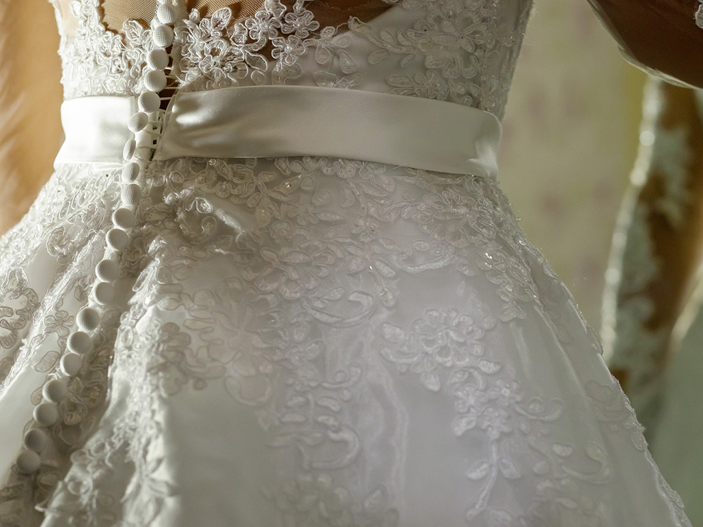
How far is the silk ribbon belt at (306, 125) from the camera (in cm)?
110.5
